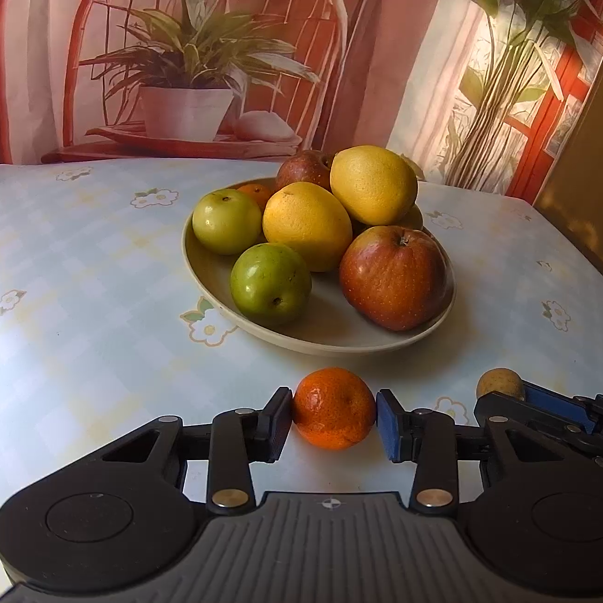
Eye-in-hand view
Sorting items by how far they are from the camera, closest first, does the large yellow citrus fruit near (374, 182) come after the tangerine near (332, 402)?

yes

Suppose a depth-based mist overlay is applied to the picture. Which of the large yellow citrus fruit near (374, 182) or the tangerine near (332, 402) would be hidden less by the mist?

the tangerine

